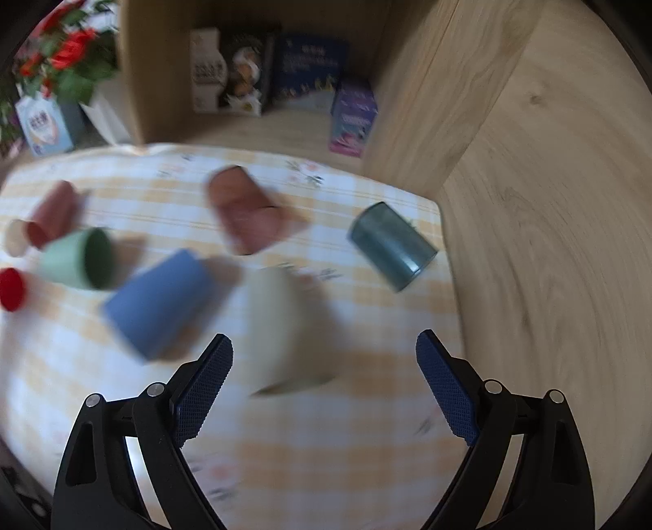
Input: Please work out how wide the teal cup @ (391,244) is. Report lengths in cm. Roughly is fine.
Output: Approx. 7 cm
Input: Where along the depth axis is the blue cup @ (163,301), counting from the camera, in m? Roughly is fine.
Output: Approx. 0.18 m
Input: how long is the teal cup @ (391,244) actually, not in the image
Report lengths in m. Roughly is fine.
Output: Approx. 0.10 m
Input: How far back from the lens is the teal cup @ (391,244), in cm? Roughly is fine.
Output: Approx. 27 cm
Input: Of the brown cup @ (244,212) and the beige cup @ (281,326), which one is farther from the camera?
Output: The brown cup
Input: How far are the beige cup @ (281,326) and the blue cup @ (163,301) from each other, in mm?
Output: Approx. 105 mm
